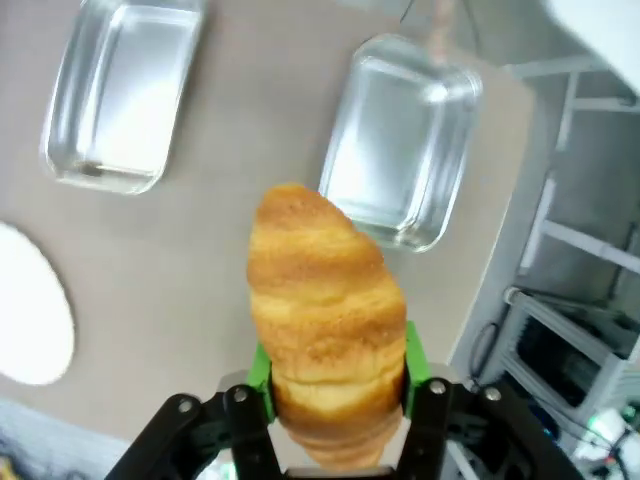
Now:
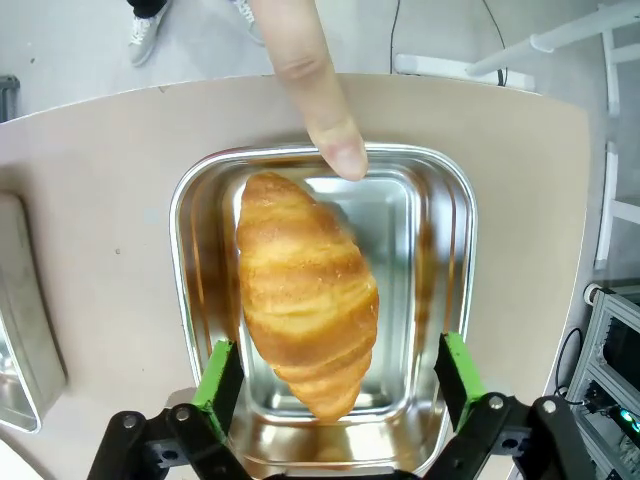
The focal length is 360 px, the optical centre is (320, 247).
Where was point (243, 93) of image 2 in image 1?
[372, 24]
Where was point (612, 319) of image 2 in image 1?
[529, 318]
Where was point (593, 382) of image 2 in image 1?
[506, 373]
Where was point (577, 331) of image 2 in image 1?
[493, 326]
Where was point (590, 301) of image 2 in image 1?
[509, 301]
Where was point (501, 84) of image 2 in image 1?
hidden
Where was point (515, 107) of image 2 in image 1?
[495, 76]
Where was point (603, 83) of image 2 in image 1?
[557, 122]
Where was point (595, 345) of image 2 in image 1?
[510, 340]
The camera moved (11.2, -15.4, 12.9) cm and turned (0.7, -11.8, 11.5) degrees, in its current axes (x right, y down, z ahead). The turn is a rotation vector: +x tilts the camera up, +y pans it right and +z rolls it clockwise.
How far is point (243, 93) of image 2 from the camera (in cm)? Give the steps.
In image 1: (372, 24)
Lens distortion: too large to triangulate
Estimated depth ≈ 17.7 cm
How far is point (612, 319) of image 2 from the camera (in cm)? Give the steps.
In image 1: (529, 318)
Lens distortion: too large to triangulate
Estimated depth ≈ 100.7 cm
